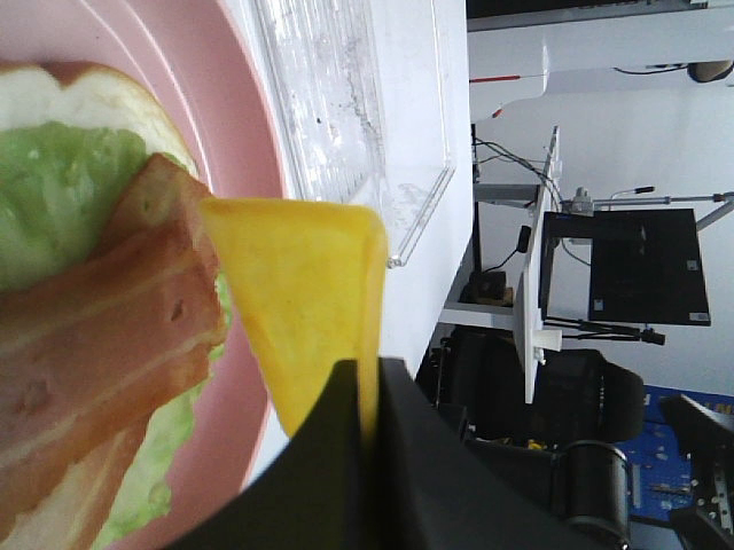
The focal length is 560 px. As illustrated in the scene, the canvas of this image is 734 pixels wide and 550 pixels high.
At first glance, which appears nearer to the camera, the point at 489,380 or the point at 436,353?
the point at 489,380

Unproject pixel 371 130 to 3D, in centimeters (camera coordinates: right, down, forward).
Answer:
(0.3, -5.4, 25.6)

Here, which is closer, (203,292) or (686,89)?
(203,292)

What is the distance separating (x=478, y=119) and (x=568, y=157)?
73.67 inches

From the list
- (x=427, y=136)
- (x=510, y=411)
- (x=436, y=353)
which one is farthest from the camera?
(x=436, y=353)

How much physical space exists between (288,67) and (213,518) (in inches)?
9.46

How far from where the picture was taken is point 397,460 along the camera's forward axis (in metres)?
0.081

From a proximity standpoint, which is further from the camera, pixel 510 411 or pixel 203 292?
pixel 510 411

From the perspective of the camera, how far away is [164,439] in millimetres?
168

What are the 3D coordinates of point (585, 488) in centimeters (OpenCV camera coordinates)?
(19.4, 21.0, 50.2)

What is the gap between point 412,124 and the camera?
0.393 metres

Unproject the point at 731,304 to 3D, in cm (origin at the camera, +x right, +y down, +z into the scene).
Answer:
(227.8, 34.0, 355.5)

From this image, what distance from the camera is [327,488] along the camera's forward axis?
0.072 m

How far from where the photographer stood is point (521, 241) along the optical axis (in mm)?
1871

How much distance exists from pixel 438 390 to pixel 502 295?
1472mm

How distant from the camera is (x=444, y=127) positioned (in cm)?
38.0

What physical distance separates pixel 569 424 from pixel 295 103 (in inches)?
83.28

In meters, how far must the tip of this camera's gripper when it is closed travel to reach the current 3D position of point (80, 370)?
0.064

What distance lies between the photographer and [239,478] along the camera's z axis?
0.637ft

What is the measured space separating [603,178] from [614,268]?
153.8 centimetres

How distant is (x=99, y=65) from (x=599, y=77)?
11.555 feet

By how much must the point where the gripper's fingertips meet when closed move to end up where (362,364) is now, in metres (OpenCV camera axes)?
(0.000, -0.009, -0.011)

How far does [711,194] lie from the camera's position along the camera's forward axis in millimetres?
3290

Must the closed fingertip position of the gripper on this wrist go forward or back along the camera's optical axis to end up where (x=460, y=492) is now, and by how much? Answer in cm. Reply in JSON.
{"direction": "back", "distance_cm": 5.0}

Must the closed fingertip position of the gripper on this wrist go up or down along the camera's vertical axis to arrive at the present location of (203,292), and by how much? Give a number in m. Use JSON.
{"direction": "up", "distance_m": 0.019}

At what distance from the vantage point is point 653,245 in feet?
6.865

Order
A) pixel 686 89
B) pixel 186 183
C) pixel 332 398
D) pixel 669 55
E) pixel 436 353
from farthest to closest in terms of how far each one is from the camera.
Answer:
1. pixel 686 89
2. pixel 436 353
3. pixel 669 55
4. pixel 186 183
5. pixel 332 398
